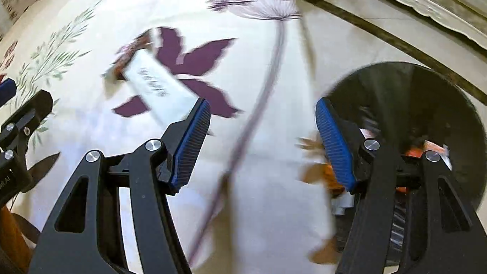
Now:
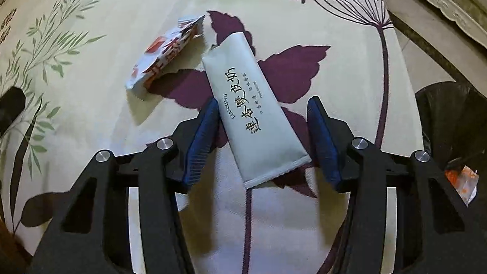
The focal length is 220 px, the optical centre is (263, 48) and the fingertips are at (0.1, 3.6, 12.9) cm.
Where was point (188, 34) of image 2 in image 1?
[142, 41]
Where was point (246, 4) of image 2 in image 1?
[183, 18]
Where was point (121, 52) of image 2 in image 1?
[100, 57]
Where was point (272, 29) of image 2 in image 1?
[200, 32]
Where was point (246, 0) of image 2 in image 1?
[183, 16]
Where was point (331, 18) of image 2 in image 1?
[241, 19]
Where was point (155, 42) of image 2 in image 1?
[121, 48]
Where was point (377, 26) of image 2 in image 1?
[279, 19]
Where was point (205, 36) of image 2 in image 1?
[153, 42]
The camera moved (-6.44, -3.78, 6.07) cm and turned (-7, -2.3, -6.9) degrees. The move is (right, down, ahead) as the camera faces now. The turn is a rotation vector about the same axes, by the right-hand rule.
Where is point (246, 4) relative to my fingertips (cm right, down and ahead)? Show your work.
Match in image 1: (183, 18)
Lens distortion: too large to triangulate
Estimated depth ≈ 18.2 cm
Right of the camera = (x - centre x) × depth / focal length = (246 - 263) × 18.2 / 220 = -1.4 cm
Down from the camera = (y - centre y) × depth / focal length = (4 - 48) × 18.2 / 220 = -3.6 cm
Offset = (right, down, depth) - fingertips = (-1.4, -3.6, 18.2) - (0.1, 3.6, 12.9) = (-1.5, -7.2, 5.3) cm
If I closed now, would that point be between the fingertips? no
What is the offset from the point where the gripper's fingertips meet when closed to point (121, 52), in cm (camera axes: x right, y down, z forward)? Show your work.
Match in image 1: (100, 57)
Lens distortion: too large to triangulate
Estimated depth ≈ 14.9 cm
Right of the camera ≈ -11.4 cm
Down from the camera ≈ 0.3 cm
Offset = (right, down, depth) - fingertips = (-11.4, 0.3, 14.9) - (0.1, 3.6, 12.9) = (-11.5, -3.3, 2.0) cm
If I closed now, would that point be between the fingertips? no
